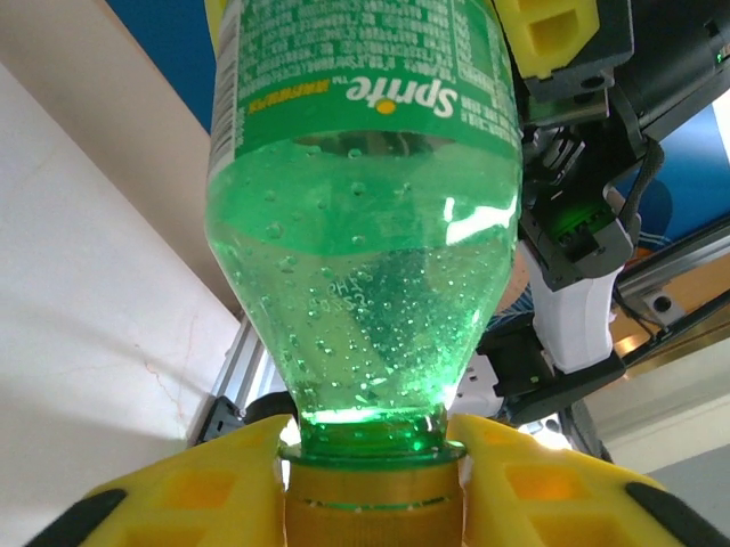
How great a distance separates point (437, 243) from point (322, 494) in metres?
0.04

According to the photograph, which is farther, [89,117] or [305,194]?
[89,117]

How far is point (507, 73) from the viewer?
8.3cm

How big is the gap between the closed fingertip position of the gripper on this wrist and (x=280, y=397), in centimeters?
38.0

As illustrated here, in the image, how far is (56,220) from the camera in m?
0.48

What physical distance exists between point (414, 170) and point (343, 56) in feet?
0.07

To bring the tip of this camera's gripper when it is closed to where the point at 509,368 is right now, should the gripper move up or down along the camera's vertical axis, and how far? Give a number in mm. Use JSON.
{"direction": "down", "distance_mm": 62}

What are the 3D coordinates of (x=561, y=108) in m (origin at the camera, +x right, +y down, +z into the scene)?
(0.061, -0.051, 0.140)

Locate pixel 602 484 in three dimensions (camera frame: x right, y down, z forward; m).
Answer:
(0.034, 0.030, 0.063)

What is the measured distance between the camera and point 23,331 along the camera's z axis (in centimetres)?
39.4

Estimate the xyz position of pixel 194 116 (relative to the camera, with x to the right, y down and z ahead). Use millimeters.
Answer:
(-238, -217, 619)

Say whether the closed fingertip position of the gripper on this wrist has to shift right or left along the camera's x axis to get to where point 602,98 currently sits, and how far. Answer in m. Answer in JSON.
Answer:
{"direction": "right", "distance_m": 0.070}

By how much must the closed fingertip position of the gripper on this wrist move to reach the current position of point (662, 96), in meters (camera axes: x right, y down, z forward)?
(0.133, -0.115, 0.109)

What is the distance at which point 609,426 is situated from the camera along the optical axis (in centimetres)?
241.4

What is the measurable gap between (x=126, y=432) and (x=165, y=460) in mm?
430

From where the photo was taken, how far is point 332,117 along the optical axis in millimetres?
64

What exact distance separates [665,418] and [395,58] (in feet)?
9.49

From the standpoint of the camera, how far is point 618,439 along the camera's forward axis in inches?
91.86

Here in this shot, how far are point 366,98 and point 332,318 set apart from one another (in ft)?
0.11

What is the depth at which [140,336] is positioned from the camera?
509 mm

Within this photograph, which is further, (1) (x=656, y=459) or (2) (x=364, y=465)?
(1) (x=656, y=459)

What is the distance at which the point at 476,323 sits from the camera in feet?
0.27

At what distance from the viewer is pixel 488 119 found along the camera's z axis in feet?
0.23

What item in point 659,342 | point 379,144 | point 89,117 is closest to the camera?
point 379,144

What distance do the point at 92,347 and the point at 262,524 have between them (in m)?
0.46

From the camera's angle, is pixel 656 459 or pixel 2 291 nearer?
pixel 2 291

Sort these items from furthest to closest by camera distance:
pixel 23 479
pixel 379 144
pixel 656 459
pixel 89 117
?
pixel 656 459 > pixel 89 117 > pixel 23 479 > pixel 379 144
